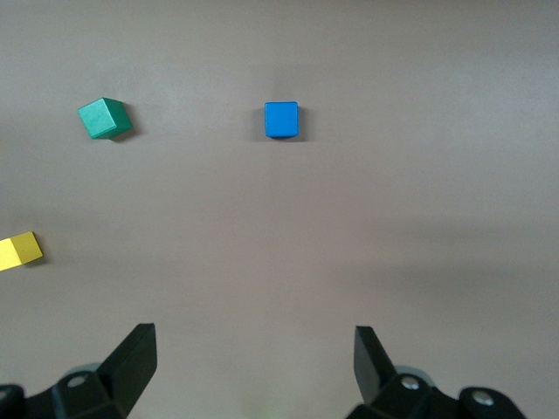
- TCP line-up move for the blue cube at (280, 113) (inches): right: 1 and up: 6
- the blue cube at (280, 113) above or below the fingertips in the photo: above
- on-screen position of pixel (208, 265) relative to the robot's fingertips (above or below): above
